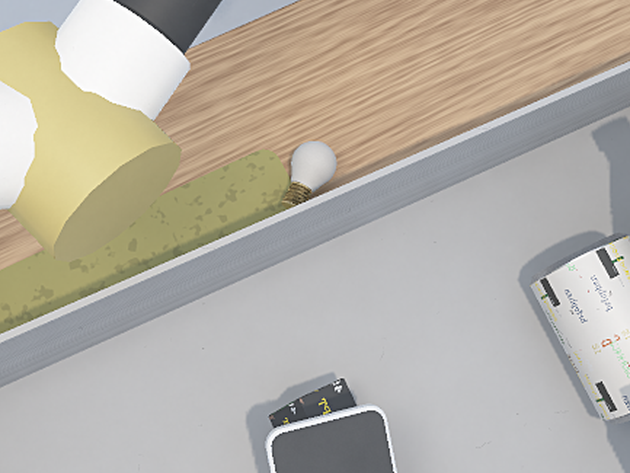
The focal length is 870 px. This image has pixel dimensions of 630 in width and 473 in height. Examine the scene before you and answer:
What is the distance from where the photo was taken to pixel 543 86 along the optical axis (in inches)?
26.27

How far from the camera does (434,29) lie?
2.209 ft

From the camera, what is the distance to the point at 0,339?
1.561ft

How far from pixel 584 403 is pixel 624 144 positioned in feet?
0.655

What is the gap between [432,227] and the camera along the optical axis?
629mm

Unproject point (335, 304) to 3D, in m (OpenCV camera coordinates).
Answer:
(0.014, 0.048, 0.610)

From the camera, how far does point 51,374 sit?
0.587 meters

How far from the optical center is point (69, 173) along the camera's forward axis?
39.9cm

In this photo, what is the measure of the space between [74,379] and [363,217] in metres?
0.221

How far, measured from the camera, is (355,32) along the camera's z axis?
66.8 cm

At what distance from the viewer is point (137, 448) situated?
579 mm

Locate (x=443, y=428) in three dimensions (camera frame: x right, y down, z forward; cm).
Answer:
(8.8, 13.1, 59.4)

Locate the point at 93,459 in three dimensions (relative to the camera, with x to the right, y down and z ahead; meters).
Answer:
(-0.144, 0.145, 0.575)

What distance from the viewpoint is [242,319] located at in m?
0.604
